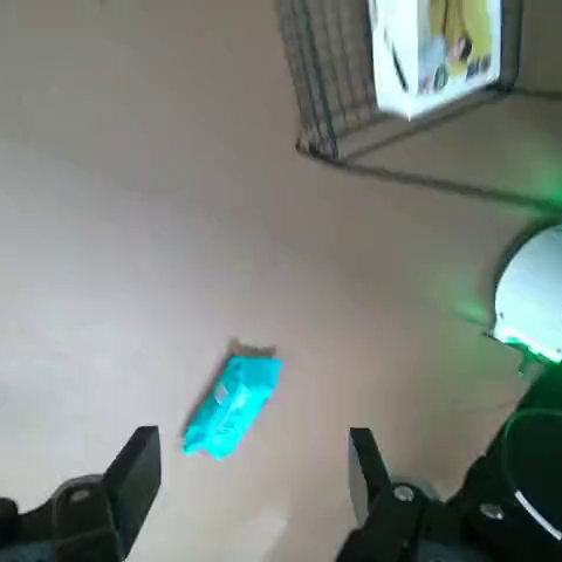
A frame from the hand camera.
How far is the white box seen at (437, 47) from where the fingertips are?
Looks like 0.30 metres.
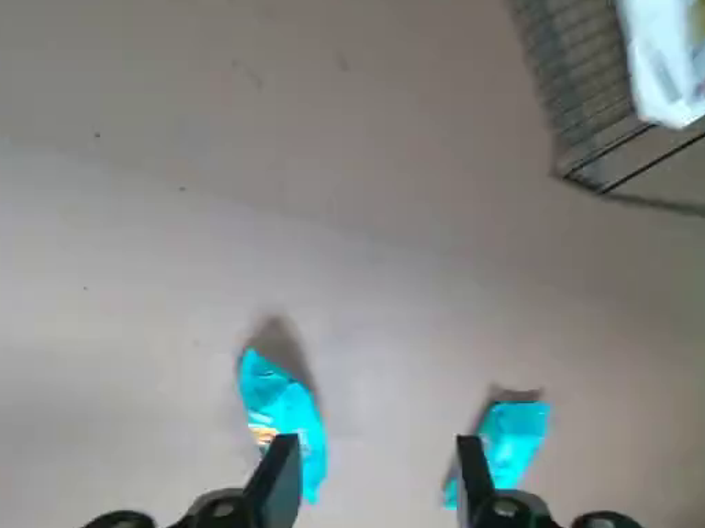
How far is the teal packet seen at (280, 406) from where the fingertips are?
Looks like 0.23 metres.
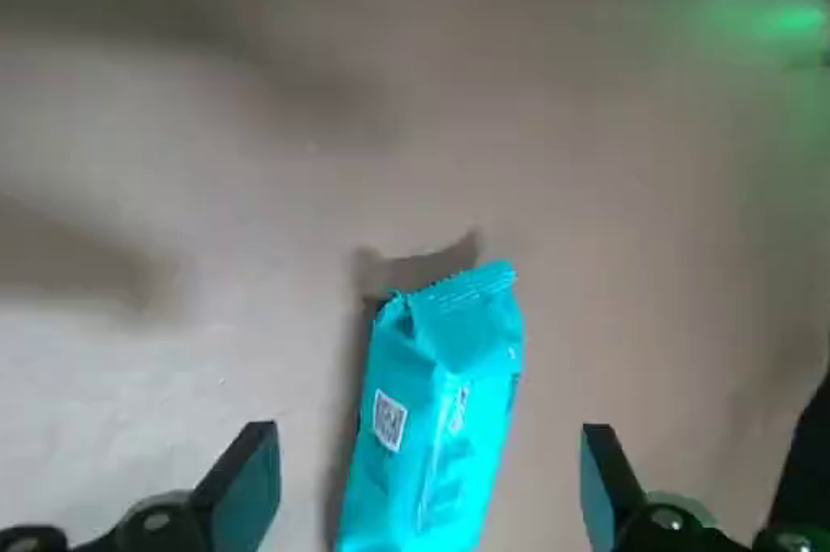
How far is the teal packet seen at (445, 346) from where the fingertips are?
Looks like 0.04 metres.
